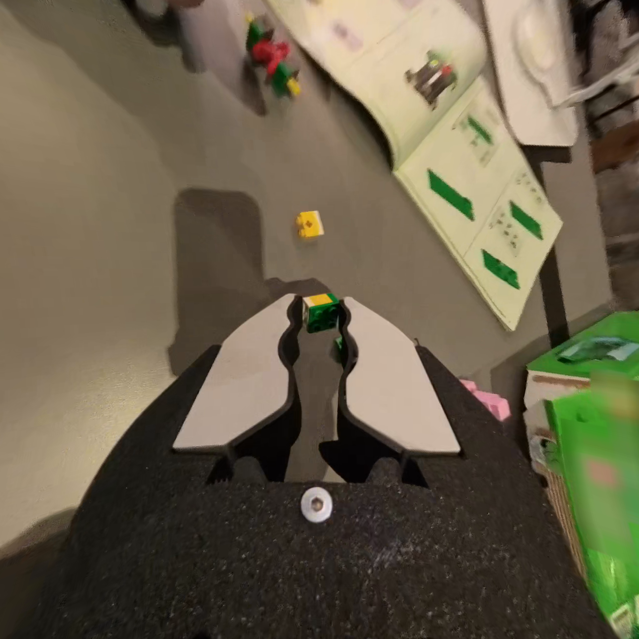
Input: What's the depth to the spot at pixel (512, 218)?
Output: About 11.4in.
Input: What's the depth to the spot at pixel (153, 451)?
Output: About 2.4in.
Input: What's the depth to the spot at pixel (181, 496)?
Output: About 2.1in.
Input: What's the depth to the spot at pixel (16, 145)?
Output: About 4.8in.
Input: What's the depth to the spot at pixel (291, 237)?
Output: About 7.0in.
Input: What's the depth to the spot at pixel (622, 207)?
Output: About 87.1in.
